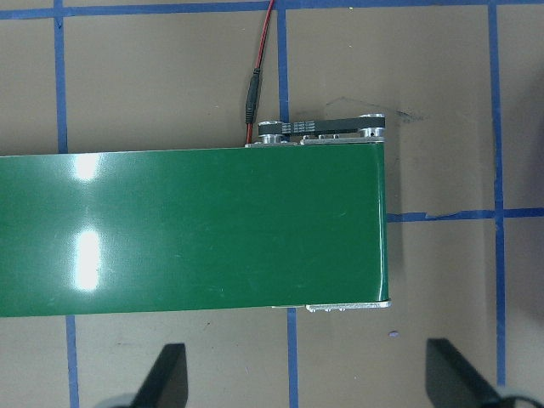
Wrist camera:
How far is pixel [149, 336] from where the picture was taken, in cm? Roughly is fine. Reply in plain English.
Maybe 44 cm.
How far is pixel [507, 279] from where the picture was taken, in cm? Roughly is fine. Reply in plain English.
Maybe 44 cm.
How far is pixel [65, 261] from where the picture was taken, in cm? Roughly is fine. Reply in plain English.
Maybe 37 cm.
How far is pixel [430, 306] from where the picture was taken, in cm? Roughly is fine. Reply in plain English.
Maybe 44 cm.
How far is pixel [99, 131] from where the picture was taken, in cm? Roughly is fine. Reply in plain English.
Maybe 43 cm.
